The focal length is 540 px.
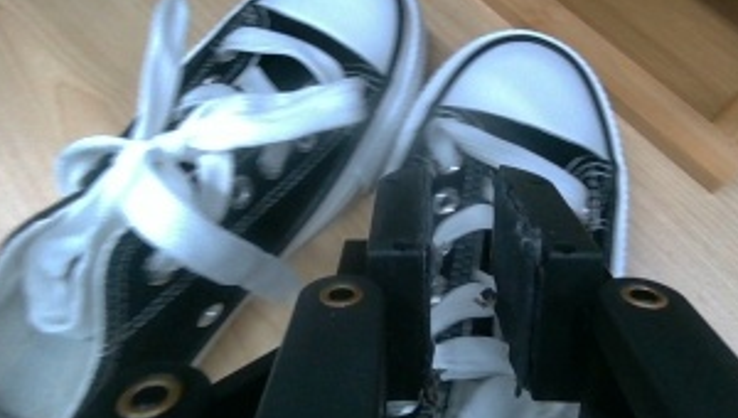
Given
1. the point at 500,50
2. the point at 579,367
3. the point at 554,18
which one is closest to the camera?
the point at 579,367

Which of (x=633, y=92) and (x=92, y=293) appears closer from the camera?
(x=92, y=293)

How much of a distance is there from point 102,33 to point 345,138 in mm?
146

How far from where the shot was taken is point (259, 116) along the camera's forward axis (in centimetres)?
14.6

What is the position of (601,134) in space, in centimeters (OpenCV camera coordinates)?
(8.3, -2.7, 18.3)

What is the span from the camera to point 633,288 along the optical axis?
70 millimetres

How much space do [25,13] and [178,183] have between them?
0.186m

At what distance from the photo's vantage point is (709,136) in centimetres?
21.4

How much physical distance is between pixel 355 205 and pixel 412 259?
0.144 m

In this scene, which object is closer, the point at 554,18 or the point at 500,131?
the point at 500,131

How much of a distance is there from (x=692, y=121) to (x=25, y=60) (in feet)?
0.975

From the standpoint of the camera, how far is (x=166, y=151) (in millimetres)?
142

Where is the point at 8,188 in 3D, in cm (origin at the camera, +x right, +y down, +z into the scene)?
(-14.7, -0.9, 22.9)

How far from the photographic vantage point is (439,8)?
25.4cm

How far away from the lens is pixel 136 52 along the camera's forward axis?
0.251 metres

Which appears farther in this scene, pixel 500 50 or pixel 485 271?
pixel 500 50

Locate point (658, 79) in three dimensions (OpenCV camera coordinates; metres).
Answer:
(0.130, -0.058, 0.230)

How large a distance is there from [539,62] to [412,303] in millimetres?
141

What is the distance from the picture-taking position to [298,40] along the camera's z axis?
0.185 meters

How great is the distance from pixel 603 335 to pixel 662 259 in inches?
6.52

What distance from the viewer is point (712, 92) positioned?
0.227 meters

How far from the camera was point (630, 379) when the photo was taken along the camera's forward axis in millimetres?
59

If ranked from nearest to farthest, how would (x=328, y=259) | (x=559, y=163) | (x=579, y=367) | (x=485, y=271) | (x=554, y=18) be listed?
(x=579, y=367)
(x=485, y=271)
(x=559, y=163)
(x=328, y=259)
(x=554, y=18)
